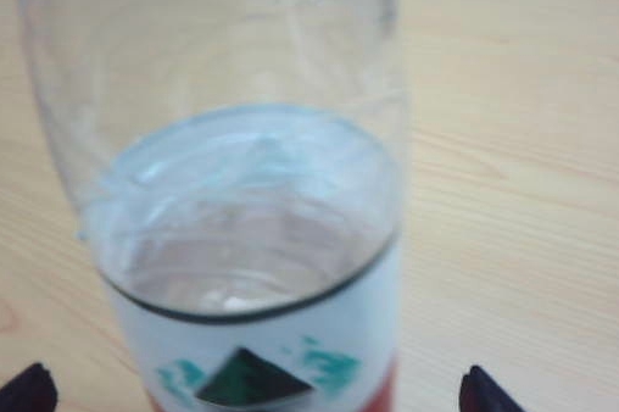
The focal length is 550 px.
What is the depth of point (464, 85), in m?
0.406
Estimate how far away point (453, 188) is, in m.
0.312
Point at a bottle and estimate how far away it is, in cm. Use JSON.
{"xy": [208, 18], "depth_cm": 53.1}
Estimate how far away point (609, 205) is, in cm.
29.5
